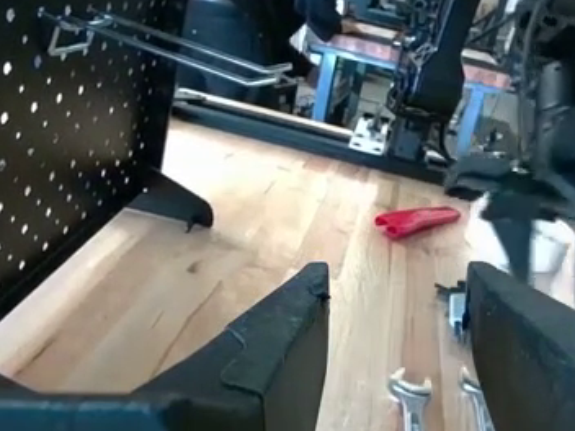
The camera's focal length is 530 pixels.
The estimated depth of the spot at pixel (564,105) from the camera is 386 mm.
Relative to the camera, the spot at pixel (299,386) sits at a depth of 76 mm.
In this image, the depth of the spot at pixel (508,288) is roughly 88 mm.
As far as I can tell, the spot at pixel (111,227) is 477 mm from the camera.
In camera coordinates, the spot at pixel (234,250) has a depth of 475 mm.
The range from the camera to the spot at pixel (329,173) is 698 mm.
